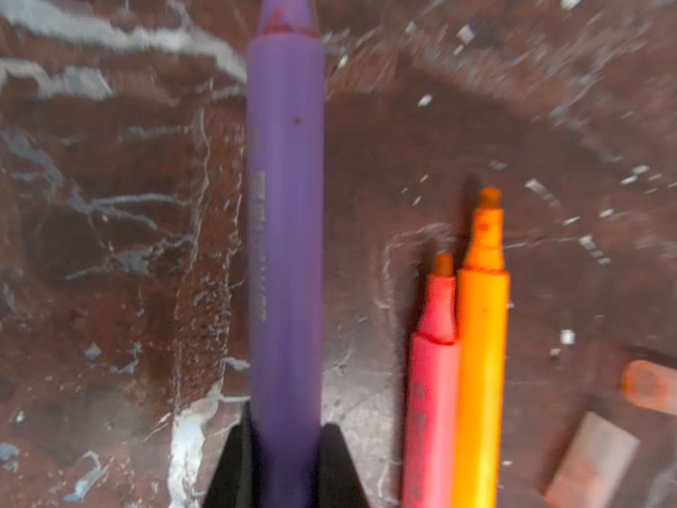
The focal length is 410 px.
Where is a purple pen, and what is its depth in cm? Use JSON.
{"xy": [287, 88], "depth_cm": 7.4}
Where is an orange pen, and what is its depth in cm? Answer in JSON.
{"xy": [482, 279], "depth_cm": 13.3}
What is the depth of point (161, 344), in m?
0.131
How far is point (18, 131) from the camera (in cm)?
12.2
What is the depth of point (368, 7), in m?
0.135
